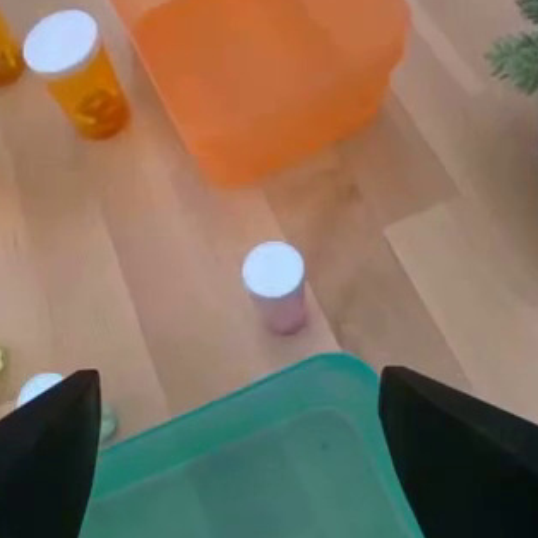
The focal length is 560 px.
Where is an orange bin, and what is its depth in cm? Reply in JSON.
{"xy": [269, 60], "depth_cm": 36.0}
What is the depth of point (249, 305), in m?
0.301
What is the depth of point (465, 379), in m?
0.264
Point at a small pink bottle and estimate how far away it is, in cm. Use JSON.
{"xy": [273, 271], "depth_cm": 23.8}
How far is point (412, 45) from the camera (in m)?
0.341
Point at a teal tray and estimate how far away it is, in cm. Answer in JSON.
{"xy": [251, 513], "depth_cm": 26.3}
